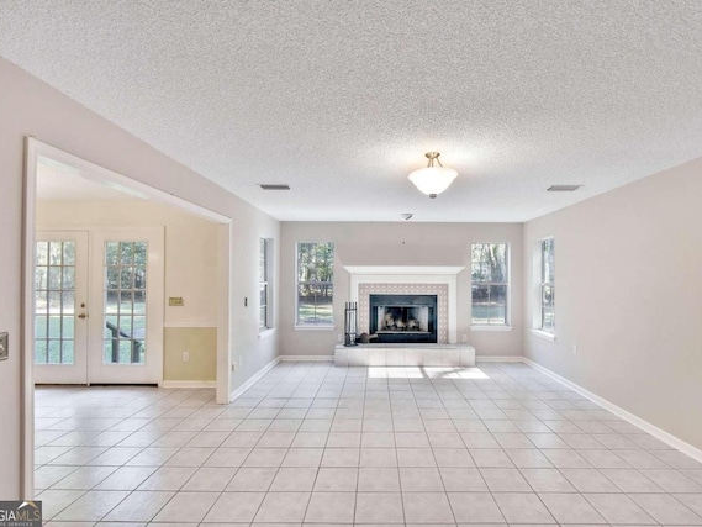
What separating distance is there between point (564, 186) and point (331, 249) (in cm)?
392

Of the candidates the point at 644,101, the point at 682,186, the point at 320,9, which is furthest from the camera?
the point at 682,186

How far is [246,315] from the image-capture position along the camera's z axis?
17.3 feet

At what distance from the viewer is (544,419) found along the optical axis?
4032 millimetres

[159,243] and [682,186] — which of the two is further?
[159,243]

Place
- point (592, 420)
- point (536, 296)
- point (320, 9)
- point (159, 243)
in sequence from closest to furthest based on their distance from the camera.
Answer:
point (320, 9) < point (592, 420) < point (159, 243) < point (536, 296)

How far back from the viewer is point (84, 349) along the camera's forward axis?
5213 millimetres

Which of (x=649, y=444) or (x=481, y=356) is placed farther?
(x=481, y=356)

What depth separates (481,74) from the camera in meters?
1.90

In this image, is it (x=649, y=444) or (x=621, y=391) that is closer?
(x=649, y=444)

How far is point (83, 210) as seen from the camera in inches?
209

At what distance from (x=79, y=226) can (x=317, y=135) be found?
4202mm

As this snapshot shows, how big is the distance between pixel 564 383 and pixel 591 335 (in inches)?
37.8

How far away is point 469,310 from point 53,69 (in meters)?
6.40

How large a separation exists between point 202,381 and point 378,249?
3402 mm

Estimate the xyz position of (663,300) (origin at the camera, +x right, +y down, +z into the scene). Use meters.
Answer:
(2.80, 0.33, 3.53)

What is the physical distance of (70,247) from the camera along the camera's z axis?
5.30 metres

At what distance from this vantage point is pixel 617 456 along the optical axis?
3183 mm

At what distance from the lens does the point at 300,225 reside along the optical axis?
7.01 m

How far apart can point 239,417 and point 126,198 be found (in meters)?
3.14

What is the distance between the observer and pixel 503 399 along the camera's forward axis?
4688 mm

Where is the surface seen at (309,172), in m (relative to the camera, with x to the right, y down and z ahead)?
(-0.39, -0.85, 3.73)

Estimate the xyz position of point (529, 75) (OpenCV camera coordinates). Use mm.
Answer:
(862, -903, 1905)
